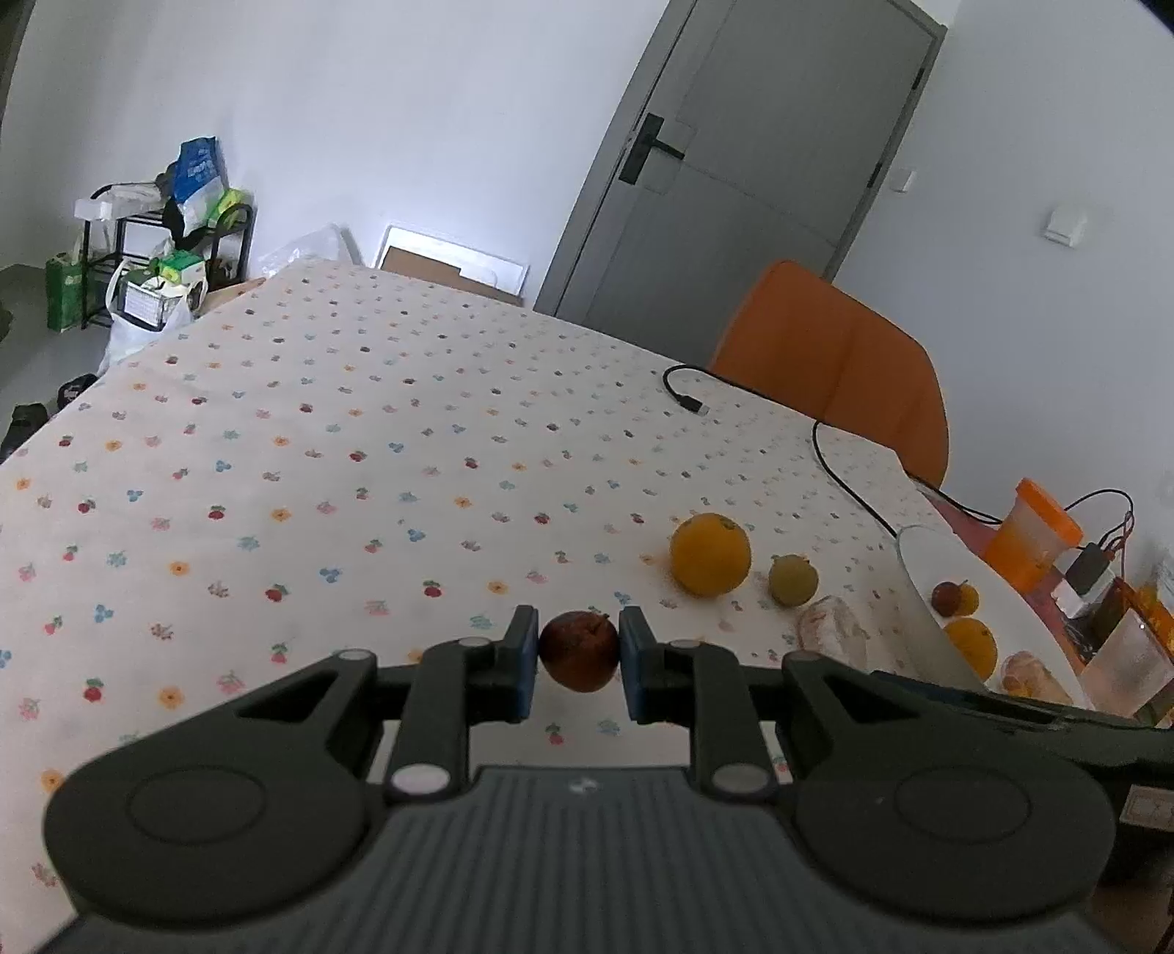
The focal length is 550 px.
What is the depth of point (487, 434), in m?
0.294
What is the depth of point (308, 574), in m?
0.173
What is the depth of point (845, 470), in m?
0.497
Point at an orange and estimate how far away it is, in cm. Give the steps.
Position in the image: (711, 548)
Edges: (710, 513), (710, 596)
Span in pixels = 596 - 513 = 83 px
True span ~ 3.9 cm
Depth = focal length * true span / span in pixels = 550 * 3.9 / 83 = 25.8 cm
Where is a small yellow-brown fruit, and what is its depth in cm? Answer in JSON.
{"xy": [792, 577], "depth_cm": 26.4}
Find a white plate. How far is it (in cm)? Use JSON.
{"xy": [931, 555], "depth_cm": 34.7}
